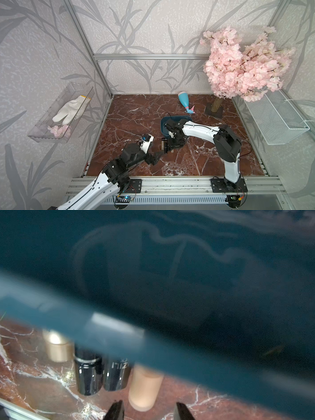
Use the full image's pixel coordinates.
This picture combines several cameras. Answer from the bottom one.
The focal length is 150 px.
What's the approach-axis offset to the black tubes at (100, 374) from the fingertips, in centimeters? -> 1.7 cm
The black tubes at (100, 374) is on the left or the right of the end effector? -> Left
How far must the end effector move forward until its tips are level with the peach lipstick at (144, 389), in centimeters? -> 0.7 cm
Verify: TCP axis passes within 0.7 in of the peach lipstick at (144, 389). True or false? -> True
